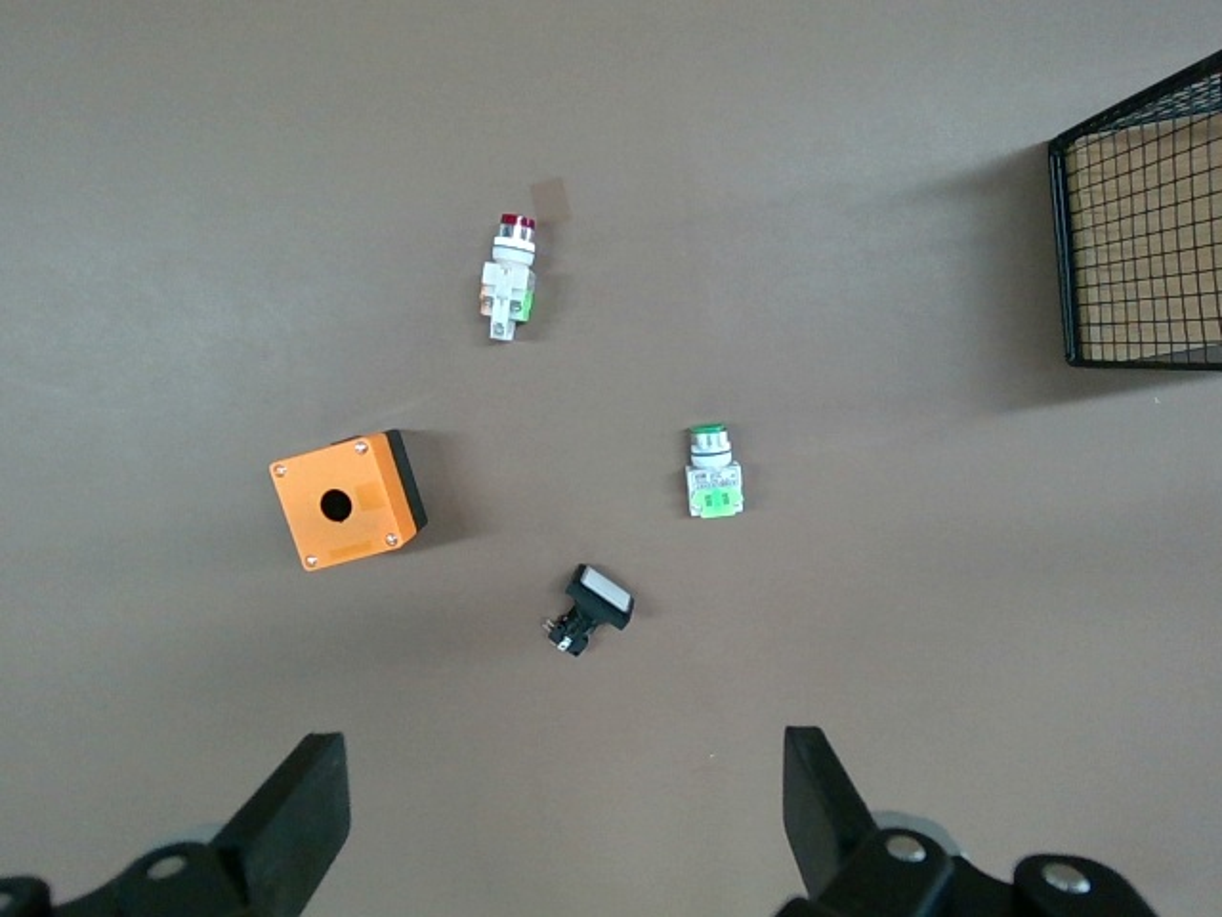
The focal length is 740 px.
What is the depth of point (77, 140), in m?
0.516
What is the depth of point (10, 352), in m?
0.541
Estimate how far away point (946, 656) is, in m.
0.563
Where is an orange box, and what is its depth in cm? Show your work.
Location: (350, 495)
Edges: (334, 446), (366, 556)
Span in the image = sqrt((366 - 334)^2 + (556 - 446)^2) = 115 px
True span: about 7.6 cm
Depth = focal length * true span / span in the image = 740 * 7.6 / 115 = 48.9 cm
